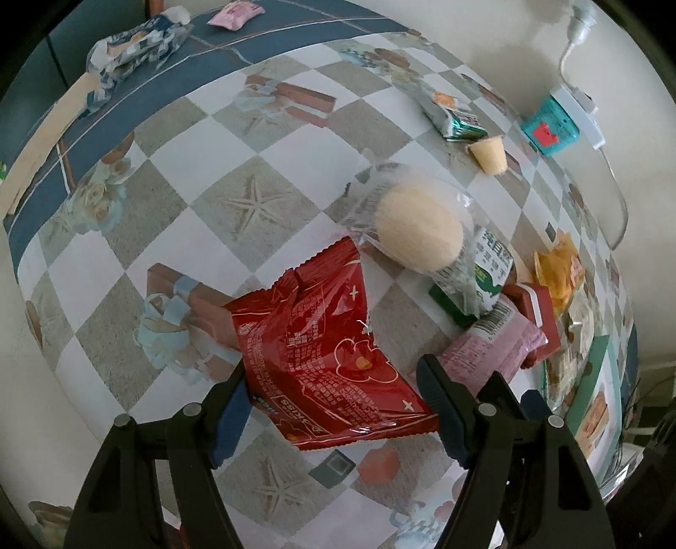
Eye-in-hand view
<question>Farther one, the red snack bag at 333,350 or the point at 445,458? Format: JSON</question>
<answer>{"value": "point at 445,458"}</answer>
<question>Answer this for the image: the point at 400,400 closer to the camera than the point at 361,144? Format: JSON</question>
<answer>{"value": true}</answer>
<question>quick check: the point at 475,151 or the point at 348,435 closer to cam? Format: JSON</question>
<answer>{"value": "point at 348,435"}</answer>
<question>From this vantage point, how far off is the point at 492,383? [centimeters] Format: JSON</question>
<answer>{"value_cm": 12.1}</answer>
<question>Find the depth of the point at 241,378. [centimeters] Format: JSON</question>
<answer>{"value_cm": 9.1}</answer>
